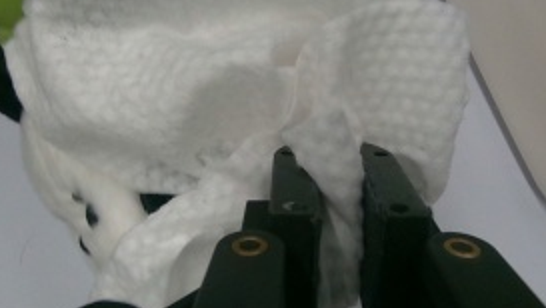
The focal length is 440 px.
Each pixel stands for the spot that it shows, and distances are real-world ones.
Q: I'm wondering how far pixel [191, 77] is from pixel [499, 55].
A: My estimate is 20 centimeters.
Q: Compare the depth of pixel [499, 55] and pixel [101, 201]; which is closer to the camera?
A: Pixel [101, 201] is nearer.
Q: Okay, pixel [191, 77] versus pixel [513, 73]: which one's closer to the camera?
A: Pixel [191, 77] is closer.
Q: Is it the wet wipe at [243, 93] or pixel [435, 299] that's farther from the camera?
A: The wet wipe at [243, 93] is the more distant one.
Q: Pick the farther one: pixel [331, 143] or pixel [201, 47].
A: Pixel [201, 47].
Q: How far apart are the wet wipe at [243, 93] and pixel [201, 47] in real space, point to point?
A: Straight line: 2 centimeters.
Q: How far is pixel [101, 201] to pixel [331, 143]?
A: That's roughly 7 centimeters.
